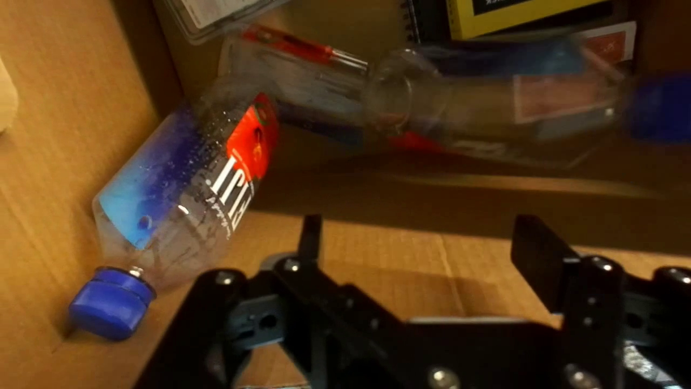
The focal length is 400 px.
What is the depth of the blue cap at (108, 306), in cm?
18.0
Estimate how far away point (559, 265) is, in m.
0.129
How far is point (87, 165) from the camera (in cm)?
23.5
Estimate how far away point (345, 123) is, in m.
0.314
